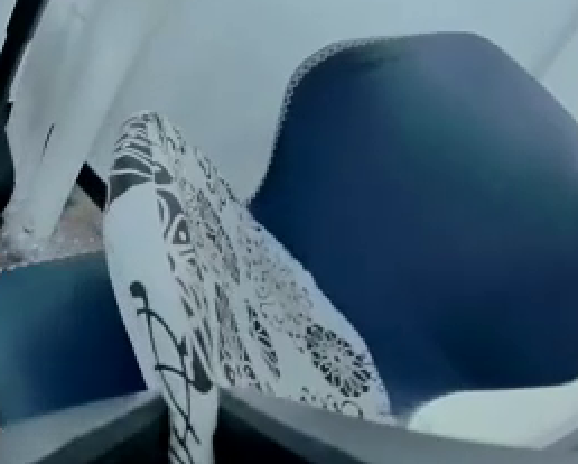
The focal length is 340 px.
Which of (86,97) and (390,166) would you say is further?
(86,97)

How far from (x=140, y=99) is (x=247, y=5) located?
0.340 m

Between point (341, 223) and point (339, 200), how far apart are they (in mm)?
29

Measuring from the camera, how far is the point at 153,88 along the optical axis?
0.708 meters

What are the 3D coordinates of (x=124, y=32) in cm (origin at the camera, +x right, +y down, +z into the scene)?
(-25.4, -33.5, 45.8)

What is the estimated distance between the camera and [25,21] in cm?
28.3

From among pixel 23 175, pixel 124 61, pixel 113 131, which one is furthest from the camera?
pixel 113 131

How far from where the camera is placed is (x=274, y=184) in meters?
0.453

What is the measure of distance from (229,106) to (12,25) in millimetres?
444

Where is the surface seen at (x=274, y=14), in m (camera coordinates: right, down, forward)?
(-0.008, -0.417, 0.591)

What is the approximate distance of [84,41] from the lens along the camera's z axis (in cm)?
46.5

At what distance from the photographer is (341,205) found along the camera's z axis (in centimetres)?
43.0

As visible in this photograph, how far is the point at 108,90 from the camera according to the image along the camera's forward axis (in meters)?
0.527

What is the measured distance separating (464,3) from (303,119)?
0.389 metres

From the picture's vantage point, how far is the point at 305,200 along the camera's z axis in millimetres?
443

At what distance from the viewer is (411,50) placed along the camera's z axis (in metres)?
0.387

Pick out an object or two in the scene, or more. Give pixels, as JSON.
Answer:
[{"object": "cushion", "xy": [222, 292]}]

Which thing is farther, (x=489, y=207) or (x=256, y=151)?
(x=256, y=151)
